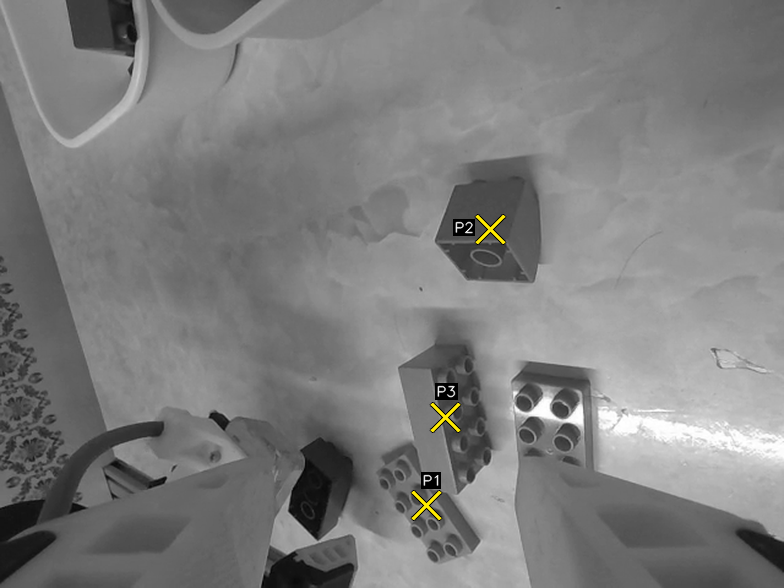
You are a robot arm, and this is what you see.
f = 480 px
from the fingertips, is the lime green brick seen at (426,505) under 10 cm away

no

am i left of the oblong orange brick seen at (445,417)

yes

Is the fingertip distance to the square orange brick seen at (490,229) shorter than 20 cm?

yes

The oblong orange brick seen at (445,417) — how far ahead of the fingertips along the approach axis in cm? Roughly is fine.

11 cm

